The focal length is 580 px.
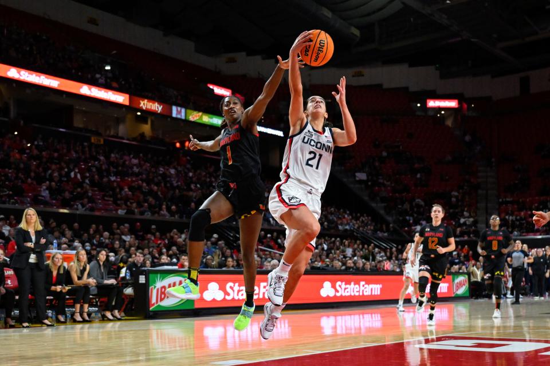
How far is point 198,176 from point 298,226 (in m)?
23.6

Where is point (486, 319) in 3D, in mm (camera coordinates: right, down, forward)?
(4337, 2811, 11961)

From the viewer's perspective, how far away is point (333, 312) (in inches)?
606

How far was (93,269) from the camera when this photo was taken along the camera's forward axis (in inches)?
526

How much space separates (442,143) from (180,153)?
1846cm

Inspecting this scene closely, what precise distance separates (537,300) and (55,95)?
77.1ft

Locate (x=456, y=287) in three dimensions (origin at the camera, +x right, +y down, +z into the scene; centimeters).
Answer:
(713, 414, 2297)

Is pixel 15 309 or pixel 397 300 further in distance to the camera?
pixel 397 300

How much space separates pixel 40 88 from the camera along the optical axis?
981 inches

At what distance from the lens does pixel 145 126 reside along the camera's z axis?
34.8 m

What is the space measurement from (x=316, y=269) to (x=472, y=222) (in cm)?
1801

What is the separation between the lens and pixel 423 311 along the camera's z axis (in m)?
15.9

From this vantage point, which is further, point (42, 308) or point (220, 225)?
point (220, 225)

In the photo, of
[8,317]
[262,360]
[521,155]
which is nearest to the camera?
[262,360]

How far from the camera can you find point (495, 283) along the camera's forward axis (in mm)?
13039

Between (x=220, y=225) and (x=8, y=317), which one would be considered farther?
(x=220, y=225)

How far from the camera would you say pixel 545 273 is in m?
23.5

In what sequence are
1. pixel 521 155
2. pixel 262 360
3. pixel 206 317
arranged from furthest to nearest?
pixel 521 155 → pixel 206 317 → pixel 262 360

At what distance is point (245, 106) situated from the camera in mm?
35750

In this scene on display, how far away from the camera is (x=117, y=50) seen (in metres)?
32.8

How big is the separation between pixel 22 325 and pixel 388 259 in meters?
19.3

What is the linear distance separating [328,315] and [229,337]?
602 cm

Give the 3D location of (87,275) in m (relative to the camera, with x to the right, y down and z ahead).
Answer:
(-4.17, 2.06, 12.97)
